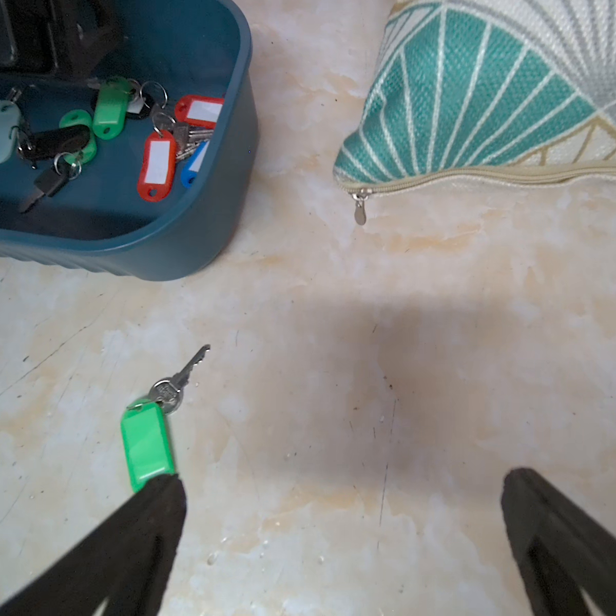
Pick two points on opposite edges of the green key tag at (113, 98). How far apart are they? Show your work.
True span ≈ 5.0 cm
Edge pixels: (101, 138), (121, 77)
Span in pixels = √((121 - 101)² + (138 - 77)²) = 64 px
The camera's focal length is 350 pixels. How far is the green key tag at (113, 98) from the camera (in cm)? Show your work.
Depth = focal length × true span / span in pixels = 350 × 5.0 / 64 = 27.3 cm
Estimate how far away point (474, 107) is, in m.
0.130
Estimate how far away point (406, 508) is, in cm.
17.8
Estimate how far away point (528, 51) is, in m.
0.122
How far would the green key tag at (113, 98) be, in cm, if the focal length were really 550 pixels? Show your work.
Depth = focal length × true span / span in pixels = 550 × 5.0 / 64 = 43.0 cm
